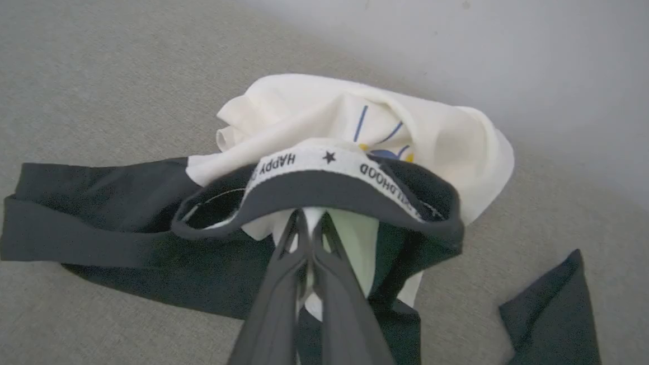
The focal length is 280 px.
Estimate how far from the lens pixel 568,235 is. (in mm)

Looks like 267 millimetres.

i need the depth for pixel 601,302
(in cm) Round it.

About 24 centimetres.

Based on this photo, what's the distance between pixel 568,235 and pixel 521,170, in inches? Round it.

Just about 3 inches.

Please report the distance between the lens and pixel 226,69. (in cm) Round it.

The camera is 29 centimetres from pixel 226,69.

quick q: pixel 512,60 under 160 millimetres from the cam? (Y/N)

N

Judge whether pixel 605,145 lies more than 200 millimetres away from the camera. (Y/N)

Y

